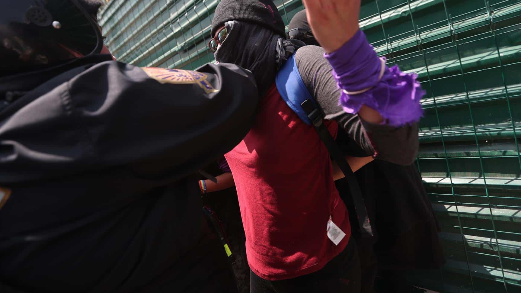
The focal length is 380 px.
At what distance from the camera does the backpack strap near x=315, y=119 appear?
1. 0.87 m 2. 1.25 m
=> 1. 0.87 m
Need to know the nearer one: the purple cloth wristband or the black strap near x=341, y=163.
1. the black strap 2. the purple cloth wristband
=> 2. the purple cloth wristband
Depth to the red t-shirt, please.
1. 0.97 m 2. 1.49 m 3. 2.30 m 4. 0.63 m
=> 1. 0.97 m
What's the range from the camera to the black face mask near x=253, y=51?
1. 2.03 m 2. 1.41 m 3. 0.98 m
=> 3. 0.98 m
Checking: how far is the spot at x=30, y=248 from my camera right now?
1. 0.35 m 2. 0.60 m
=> 2. 0.60 m
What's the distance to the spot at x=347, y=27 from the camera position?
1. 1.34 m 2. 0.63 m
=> 2. 0.63 m
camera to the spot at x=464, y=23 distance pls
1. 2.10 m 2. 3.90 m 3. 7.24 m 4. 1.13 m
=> 4. 1.13 m
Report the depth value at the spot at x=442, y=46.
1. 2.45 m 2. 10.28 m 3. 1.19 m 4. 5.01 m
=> 3. 1.19 m
